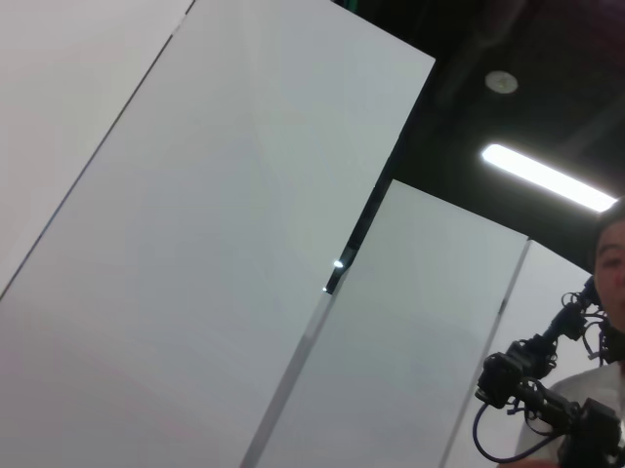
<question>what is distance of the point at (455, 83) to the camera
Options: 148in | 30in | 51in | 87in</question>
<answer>148in</answer>
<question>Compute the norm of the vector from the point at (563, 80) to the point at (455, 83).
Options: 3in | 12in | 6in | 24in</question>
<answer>24in</answer>
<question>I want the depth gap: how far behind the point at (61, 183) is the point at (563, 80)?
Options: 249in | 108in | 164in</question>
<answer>108in</answer>
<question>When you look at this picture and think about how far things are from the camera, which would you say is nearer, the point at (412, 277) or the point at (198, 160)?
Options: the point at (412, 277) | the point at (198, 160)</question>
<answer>the point at (198, 160)</answer>
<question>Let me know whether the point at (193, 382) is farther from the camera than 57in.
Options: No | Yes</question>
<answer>No</answer>
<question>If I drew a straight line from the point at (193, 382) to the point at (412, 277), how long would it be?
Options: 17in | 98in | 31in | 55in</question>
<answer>31in</answer>
